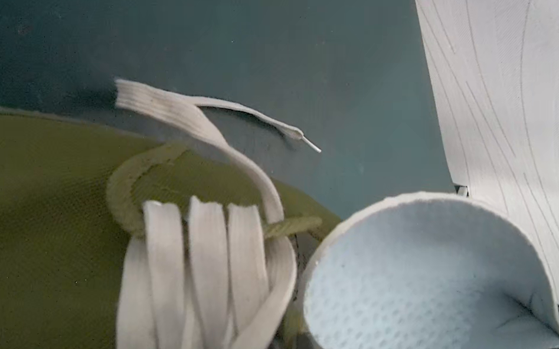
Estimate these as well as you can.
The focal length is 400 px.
If I'm looking through this camera, how far away is the spot at pixel column 274, row 176?
About 249mm.

Guess how far the spot at pixel column 85, row 32 is from the lens.
About 156mm.

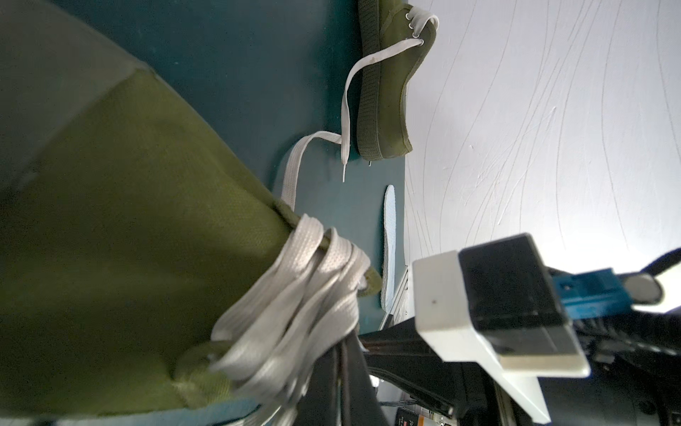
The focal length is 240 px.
If I'm looking through this camera, how far away is the spot at pixel column 274, row 284?
About 85mm.

Guess how far the spot at pixel column 609, row 149 is from the lens.
About 485mm.

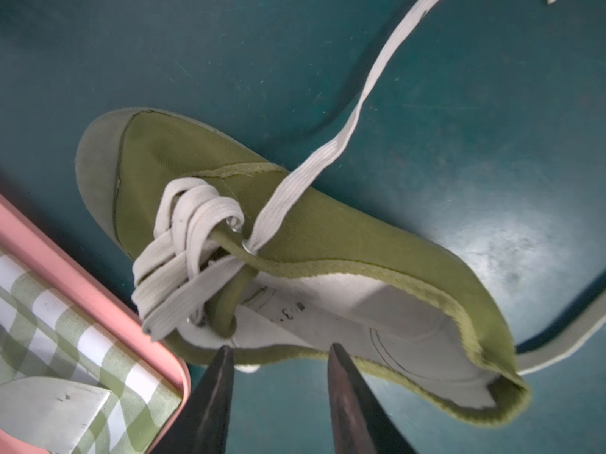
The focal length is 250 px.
If I'm looking through this camera, how far away is the spot at pixel column 478, row 16?
About 146mm.

Guess how far the checked cloth at column 37, row 314 is from the lens.
About 191mm.

